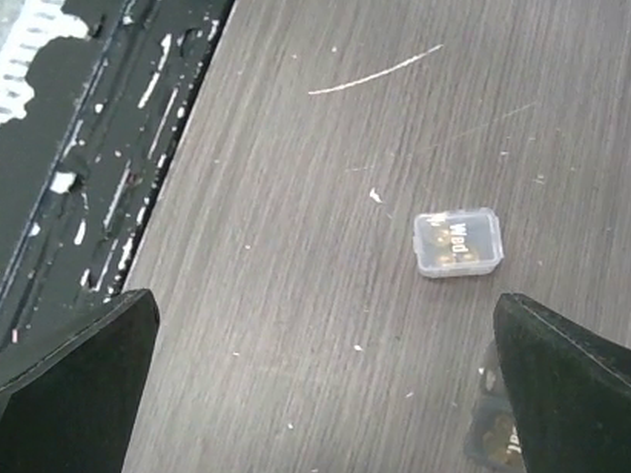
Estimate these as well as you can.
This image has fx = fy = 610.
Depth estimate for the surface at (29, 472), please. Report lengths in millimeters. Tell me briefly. The surface at (29, 472) appears at a camera distance of 93mm.
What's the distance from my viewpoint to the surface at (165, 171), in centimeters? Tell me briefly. From where the picture was taken, the surface at (165, 171) is about 33.8cm away.
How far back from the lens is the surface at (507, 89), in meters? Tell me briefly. Looking through the camera, the surface at (507, 89) is about 0.325m away.
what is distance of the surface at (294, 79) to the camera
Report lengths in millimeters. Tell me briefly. From where the picture was taken, the surface at (294, 79) is about 343mm away.
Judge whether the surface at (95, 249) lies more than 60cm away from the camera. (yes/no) No
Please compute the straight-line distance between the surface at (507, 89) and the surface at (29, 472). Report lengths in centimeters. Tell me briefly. The estimated distance from the surface at (29, 472) to the surface at (507, 89) is 29.9cm.
